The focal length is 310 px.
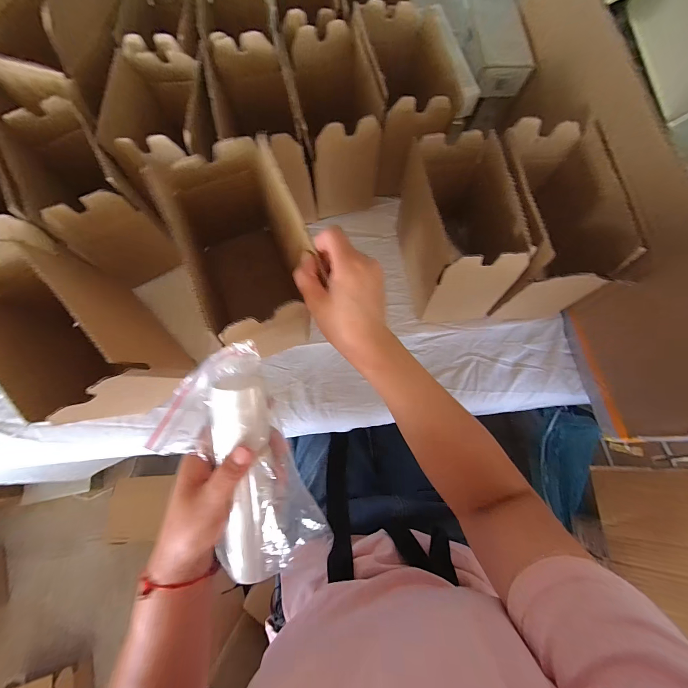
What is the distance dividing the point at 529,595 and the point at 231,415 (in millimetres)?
244

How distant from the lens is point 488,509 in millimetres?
286

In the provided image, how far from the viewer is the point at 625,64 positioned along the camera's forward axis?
13.14 inches

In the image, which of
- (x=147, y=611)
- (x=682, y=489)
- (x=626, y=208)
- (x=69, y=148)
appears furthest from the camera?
(x=69, y=148)

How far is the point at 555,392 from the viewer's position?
471 mm

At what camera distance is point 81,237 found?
0.392m

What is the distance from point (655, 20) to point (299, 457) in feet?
2.603

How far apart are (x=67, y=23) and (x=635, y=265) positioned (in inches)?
28.81

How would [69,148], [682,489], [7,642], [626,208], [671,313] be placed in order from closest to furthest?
[671,313]
[626,208]
[682,489]
[69,148]
[7,642]

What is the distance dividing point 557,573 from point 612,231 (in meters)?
0.349

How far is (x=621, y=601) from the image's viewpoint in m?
0.196

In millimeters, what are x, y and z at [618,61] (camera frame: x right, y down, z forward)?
(298, -306, 339)

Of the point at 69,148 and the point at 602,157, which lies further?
the point at 69,148

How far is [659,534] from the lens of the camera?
432mm

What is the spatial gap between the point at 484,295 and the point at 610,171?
0.598 feet

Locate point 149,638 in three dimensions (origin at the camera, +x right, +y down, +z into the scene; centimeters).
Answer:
(-16.3, 24.6, 26.2)

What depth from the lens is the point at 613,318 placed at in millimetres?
364

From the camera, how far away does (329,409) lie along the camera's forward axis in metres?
0.450

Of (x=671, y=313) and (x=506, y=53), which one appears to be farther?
(x=506, y=53)

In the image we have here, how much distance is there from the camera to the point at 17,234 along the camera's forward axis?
1.193 feet

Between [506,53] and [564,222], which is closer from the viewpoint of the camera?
[564,222]

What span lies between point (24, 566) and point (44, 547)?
0.224ft

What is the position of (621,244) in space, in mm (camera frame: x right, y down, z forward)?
(301, -108, 340)
